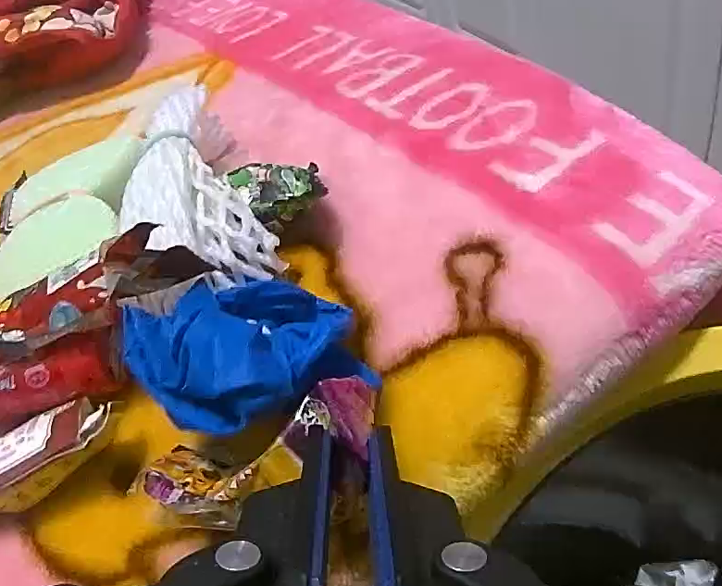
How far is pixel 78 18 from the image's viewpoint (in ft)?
1.222

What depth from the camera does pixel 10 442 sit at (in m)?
0.156

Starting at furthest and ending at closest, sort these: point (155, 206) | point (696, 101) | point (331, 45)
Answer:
point (696, 101), point (331, 45), point (155, 206)

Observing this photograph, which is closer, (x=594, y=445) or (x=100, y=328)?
(x=100, y=328)

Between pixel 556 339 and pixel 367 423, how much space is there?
7.6cm

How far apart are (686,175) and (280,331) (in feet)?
0.574

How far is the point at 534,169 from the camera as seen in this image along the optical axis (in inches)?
8.78

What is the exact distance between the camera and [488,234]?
0.204 meters

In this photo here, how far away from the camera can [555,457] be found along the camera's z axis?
0.657ft

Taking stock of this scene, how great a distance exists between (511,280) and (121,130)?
277 millimetres

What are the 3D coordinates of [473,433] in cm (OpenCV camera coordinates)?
(3.3, 4.1, 15.9)

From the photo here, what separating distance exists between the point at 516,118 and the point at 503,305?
0.368 ft

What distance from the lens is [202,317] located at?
145 millimetres

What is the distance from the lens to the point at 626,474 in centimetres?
22.5

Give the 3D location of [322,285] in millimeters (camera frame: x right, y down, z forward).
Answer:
(-14, -3, 206)

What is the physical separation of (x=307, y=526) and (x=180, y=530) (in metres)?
0.087

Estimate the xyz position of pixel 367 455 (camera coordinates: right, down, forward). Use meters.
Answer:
(0.002, 0.034, 0.116)

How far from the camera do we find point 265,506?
9.3 cm

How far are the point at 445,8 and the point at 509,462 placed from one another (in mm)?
1260

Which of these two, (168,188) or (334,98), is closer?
(168,188)

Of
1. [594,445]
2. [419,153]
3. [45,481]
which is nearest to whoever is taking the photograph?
[45,481]

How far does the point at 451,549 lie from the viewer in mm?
79

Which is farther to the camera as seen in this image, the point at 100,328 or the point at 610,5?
the point at 610,5
